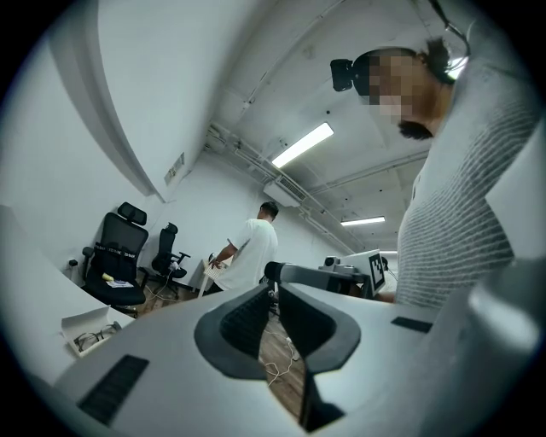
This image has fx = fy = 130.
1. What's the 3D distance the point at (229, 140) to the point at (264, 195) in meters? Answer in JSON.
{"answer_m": 1.80}
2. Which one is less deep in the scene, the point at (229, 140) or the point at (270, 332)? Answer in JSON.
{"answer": "point at (270, 332)"}
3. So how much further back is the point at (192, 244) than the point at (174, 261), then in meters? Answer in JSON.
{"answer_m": 0.54}
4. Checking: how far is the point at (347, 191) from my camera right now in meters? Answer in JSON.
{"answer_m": 3.08}
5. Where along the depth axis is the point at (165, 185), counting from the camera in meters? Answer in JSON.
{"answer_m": 1.86}
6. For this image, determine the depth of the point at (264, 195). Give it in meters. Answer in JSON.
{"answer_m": 3.80}
